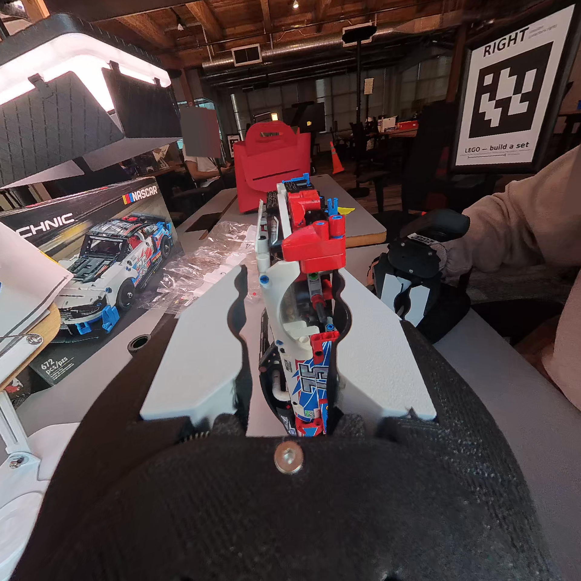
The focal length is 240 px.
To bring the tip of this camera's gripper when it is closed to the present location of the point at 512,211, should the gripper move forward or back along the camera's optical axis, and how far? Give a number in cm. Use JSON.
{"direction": "forward", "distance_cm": 25.5}

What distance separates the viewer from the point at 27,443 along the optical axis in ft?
0.940

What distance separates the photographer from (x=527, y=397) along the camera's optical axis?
29.0cm

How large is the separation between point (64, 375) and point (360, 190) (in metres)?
4.216

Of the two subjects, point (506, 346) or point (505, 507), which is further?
point (506, 346)

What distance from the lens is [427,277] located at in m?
0.338

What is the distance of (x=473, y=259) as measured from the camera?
442 mm

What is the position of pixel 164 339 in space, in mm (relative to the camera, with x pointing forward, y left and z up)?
(83, 43, -17)

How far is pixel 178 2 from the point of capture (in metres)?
2.820

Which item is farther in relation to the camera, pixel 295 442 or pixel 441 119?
pixel 441 119

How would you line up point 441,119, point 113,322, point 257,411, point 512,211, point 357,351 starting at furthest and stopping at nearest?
point 441,119, point 113,322, point 512,211, point 257,411, point 357,351

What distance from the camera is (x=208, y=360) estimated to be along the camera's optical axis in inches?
2.98

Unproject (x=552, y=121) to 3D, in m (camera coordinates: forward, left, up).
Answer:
(0.518, -0.557, 0.358)

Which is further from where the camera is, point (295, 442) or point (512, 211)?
point (512, 211)

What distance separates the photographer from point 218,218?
1073mm

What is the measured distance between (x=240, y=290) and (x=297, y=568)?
9.1 cm

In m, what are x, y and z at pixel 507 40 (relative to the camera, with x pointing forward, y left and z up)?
(0.549, -0.488, 0.564)

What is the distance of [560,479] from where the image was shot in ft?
0.741

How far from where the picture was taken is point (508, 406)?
0.938 feet

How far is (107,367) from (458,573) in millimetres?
535

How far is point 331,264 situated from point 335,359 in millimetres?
59

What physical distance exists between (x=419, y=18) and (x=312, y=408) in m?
7.751

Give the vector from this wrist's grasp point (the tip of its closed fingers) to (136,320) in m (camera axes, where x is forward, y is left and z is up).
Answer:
(0.389, 0.342, -0.082)

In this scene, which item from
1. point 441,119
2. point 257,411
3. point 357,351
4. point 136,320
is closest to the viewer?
point 357,351

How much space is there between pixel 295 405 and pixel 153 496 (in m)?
0.169

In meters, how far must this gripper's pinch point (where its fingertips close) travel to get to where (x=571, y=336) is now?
0.356

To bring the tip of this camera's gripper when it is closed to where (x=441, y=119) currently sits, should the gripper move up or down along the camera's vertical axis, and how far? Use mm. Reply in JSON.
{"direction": "up", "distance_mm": 892}
